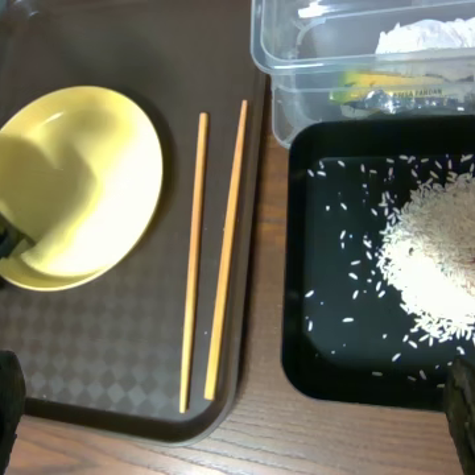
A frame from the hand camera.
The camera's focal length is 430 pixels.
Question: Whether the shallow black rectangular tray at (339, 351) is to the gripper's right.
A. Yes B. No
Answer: A

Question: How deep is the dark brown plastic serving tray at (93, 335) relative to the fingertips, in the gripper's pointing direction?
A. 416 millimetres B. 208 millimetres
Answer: B

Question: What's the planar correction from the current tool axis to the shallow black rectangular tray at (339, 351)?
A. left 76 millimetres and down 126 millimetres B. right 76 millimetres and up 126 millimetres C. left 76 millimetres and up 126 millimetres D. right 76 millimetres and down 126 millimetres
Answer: D

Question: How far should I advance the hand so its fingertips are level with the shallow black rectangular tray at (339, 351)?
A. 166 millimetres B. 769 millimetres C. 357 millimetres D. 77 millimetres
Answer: A

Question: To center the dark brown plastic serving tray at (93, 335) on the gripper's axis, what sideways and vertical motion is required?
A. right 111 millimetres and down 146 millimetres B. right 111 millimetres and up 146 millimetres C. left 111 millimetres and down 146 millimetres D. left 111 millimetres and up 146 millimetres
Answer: C

